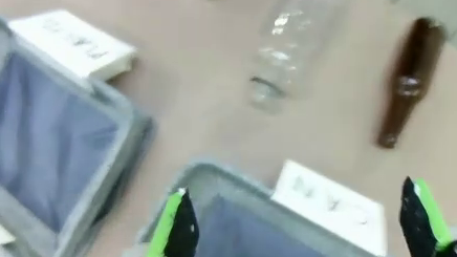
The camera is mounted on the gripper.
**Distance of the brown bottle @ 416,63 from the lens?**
49cm

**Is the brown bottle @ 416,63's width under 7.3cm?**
yep

